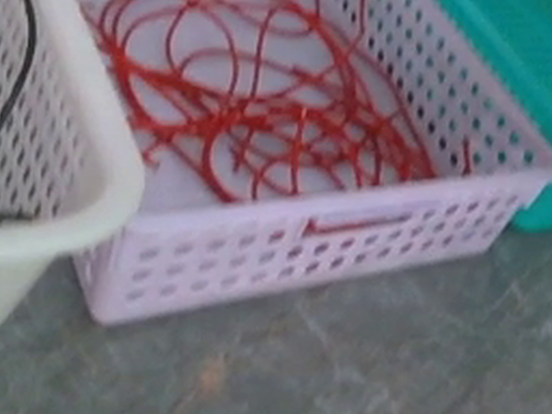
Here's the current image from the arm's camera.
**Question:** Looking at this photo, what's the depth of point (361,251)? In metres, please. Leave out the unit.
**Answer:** 0.432

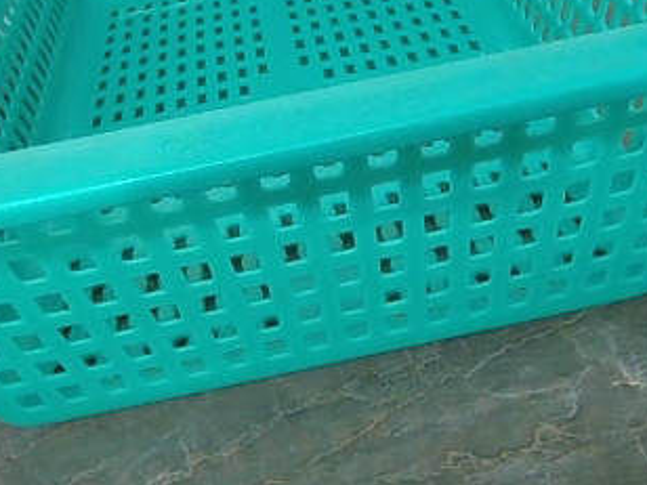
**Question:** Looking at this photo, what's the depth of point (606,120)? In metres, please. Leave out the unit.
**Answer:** 0.153

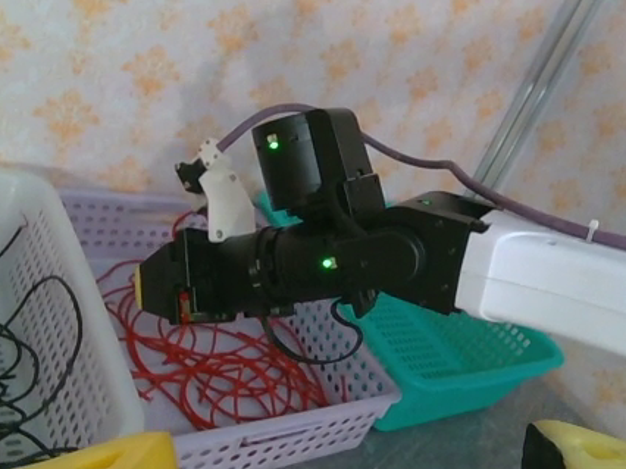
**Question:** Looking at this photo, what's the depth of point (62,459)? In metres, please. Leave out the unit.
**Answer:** 0.081

